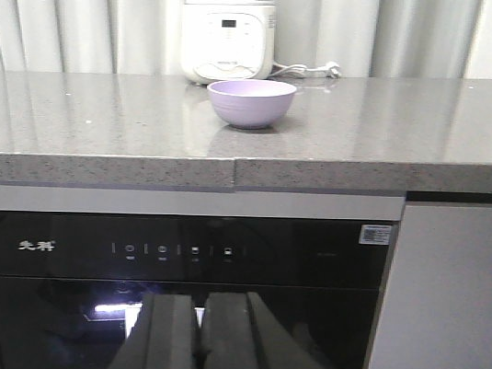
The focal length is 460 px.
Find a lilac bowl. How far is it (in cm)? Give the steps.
Location: (247, 103)
Endpoints: (211, 103), (291, 103)
Size in pixels = 291 − 211 = 80 px
Real size ≈ 11.7 cm
Depth = focal length × real size ÷ size in pixels = 460 × 11.7 ÷ 80 = 67.3 cm
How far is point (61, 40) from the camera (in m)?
1.174
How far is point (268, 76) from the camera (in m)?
1.131
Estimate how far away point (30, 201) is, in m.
0.634
